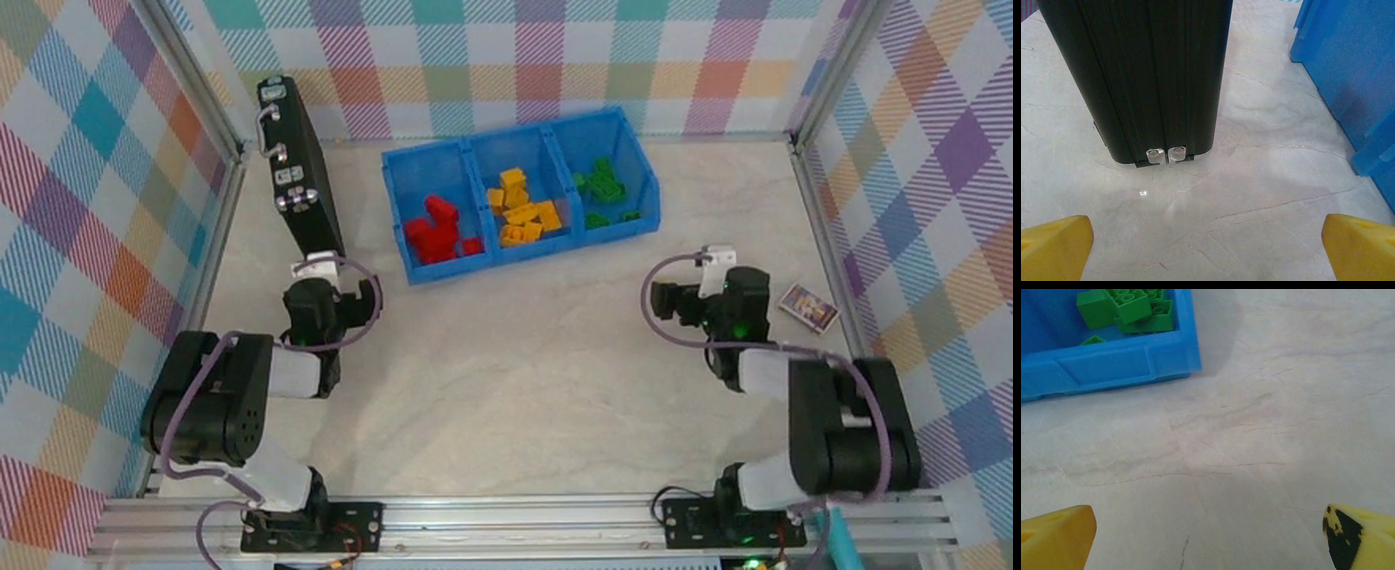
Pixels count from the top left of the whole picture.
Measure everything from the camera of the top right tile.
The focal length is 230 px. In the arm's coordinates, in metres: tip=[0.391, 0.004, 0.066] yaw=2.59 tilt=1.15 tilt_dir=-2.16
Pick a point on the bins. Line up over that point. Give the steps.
Bins: at (1348, 71)
Spot straight below the gripper: (1200, 256)
Offset right in the image ≈ 0.107 m
Offset up in the image ≈ 0.115 m
Image right, in the arm's axes = (cos(yaw), sin(yaw)) = (cos(2.59), sin(2.59)) = (-0.852, 0.524)
Image up, in the arm's axes = (-sin(yaw), cos(yaw)) = (-0.524, -0.852)
Move = offset right × image right + offset up × image up = 0.107 × (-0.852, 0.524) + 0.115 × (-0.524, -0.852) = (-0.151, -0.042) m
Target = tip + move = (0.391, 0.004) + (-0.151, -0.042) = (0.240, -0.038) m
Distance to move = √((-0.151)² + (-0.042)²) = 0.157 m
Lined up before the move (within 0.02 m)? 0.157 ≥ 0.02, so no
